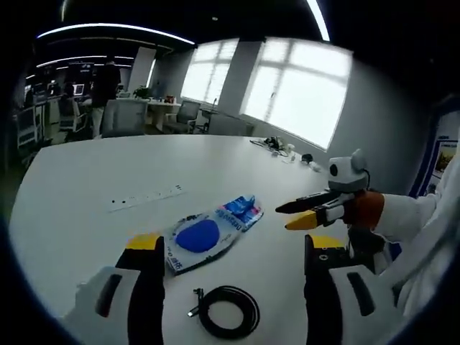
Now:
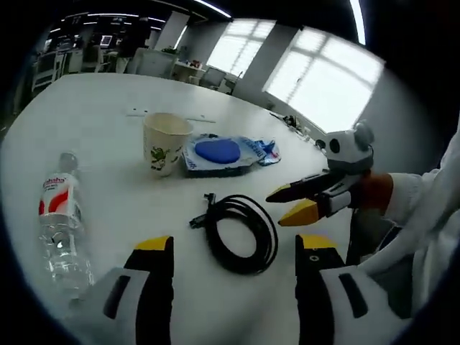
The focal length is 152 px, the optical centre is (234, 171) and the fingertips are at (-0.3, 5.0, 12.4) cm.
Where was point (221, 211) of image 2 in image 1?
[210, 299]
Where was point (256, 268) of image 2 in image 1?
[243, 334]
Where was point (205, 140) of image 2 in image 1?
[184, 227]
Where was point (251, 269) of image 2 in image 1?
[240, 335]
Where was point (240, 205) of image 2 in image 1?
[226, 292]
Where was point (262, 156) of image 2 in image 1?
[241, 228]
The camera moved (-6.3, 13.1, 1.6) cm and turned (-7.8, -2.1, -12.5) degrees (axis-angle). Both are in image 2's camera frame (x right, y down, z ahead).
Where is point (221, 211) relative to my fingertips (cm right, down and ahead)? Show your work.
In image 1: (210, 299)
Lens distortion: too large to triangulate
Estimated depth ≈ 20.7 cm
Right of the camera ≈ -1.9 cm
Down from the camera ≈ 5.7 cm
From the fingertips = (right, down, depth) - fingertips = (-1.9, 5.7, 20.7) - (-0.3, 5.0, 12.4) = (-1.6, 0.7, 8.3) cm
Would closing now pinch that exact spot? no
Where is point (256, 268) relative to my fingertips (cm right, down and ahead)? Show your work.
In image 1: (243, 334)
Lens distortion: too large to triangulate
Estimated depth ≈ 15.9 cm
Right of the camera ≈ 2.7 cm
Down from the camera ≈ 12.1 cm
From the fingertips = (right, down, depth) - fingertips = (2.7, 12.1, 15.9) - (-0.3, 5.0, 12.4) = (3.0, 7.1, 3.5) cm
Would closing now pinch that exact spot? no
